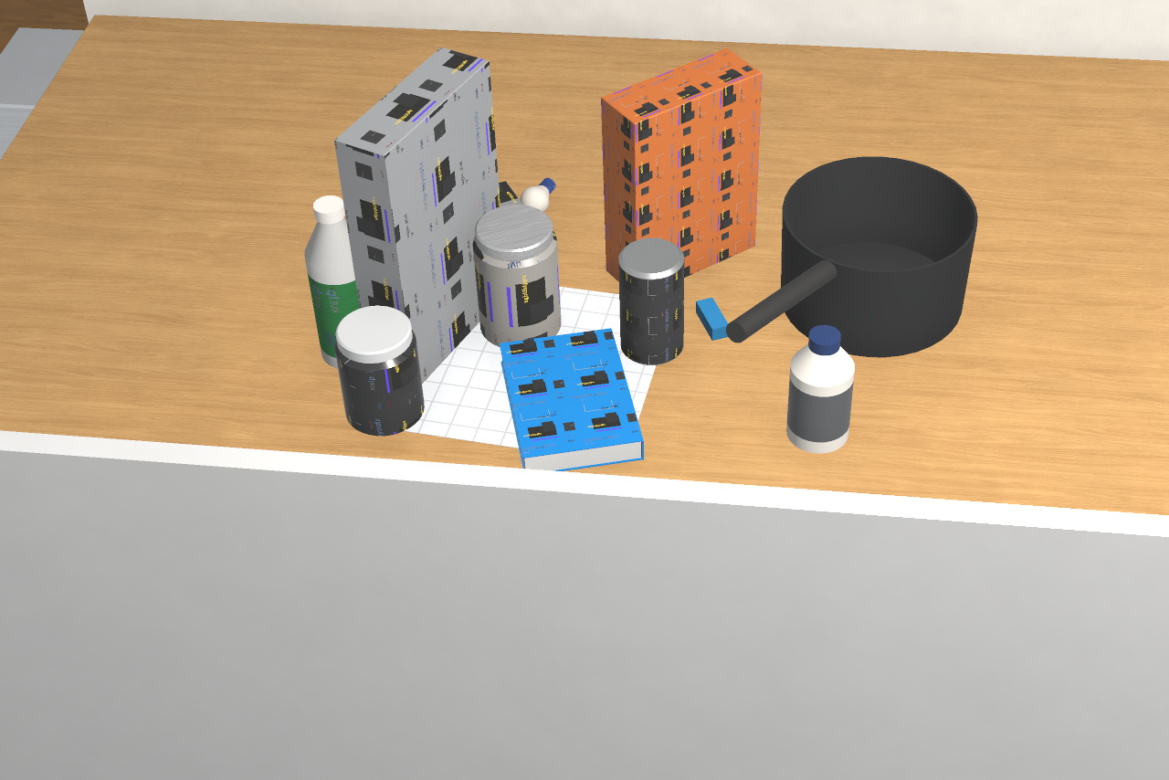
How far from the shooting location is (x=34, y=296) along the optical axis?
1.970 meters

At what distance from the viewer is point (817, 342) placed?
167.7cm

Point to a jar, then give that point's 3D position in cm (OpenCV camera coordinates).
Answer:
(379,371), at (-19.8, -1.8, 171.9)

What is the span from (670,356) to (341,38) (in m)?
0.781

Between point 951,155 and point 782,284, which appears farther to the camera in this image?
point 951,155

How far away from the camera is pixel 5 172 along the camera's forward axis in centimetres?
214.9

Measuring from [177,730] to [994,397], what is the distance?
0.858 metres

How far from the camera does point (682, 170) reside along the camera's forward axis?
6.091ft

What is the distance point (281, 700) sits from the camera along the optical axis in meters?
1.452

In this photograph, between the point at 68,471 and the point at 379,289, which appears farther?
the point at 379,289

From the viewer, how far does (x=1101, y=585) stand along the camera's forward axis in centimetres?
123.4

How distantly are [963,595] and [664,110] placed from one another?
709 millimetres

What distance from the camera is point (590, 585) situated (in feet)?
4.286

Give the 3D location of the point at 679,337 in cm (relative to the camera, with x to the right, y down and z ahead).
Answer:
(9.8, -5.4, 184.0)

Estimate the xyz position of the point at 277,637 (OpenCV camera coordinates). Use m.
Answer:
(-0.241, 0.193, 1.397)

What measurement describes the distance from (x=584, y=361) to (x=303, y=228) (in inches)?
16.65

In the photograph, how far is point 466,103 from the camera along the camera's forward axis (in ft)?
5.698

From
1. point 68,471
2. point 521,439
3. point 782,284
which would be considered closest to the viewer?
point 68,471

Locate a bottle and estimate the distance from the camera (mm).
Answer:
[820,393], 1694 mm
